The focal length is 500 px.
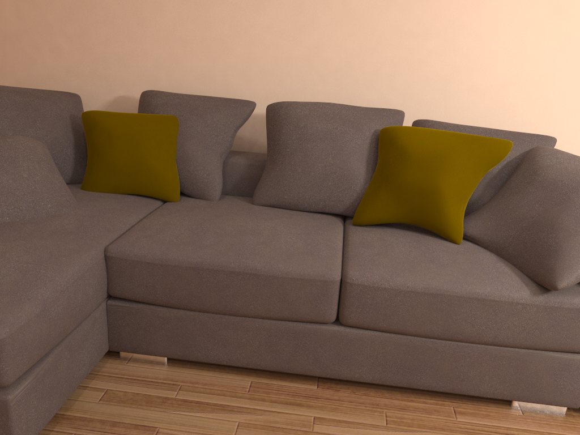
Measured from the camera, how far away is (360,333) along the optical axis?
2.07 meters

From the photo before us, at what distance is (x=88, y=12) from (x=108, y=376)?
232cm

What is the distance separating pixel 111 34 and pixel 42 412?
240 centimetres

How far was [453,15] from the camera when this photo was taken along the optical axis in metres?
2.97

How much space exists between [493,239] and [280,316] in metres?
1.00

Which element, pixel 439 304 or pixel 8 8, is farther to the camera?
pixel 8 8

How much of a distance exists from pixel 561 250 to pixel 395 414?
0.92 m

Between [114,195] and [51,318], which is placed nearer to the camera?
[51,318]

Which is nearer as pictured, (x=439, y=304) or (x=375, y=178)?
(x=439, y=304)

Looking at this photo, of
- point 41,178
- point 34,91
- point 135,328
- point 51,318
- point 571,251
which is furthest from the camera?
point 34,91

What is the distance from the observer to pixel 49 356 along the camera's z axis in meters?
1.78

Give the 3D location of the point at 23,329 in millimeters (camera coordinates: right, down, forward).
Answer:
(-846, 357, 1595)

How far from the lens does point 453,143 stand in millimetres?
2400

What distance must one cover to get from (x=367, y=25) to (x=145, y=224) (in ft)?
5.89

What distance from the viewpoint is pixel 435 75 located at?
309 cm

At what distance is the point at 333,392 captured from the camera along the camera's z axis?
7.04 ft

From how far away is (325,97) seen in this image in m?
3.21

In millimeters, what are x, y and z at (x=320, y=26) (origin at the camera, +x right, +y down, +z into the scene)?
(186, -1169, 3081)

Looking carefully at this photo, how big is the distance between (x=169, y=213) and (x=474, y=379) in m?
1.60

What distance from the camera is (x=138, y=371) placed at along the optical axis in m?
2.20

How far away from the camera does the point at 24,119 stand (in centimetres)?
271

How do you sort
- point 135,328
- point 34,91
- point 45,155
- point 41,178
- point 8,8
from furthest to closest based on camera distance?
point 8,8, point 34,91, point 45,155, point 41,178, point 135,328

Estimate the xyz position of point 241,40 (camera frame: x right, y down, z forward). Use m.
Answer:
(-0.30, -1.11, 3.16)
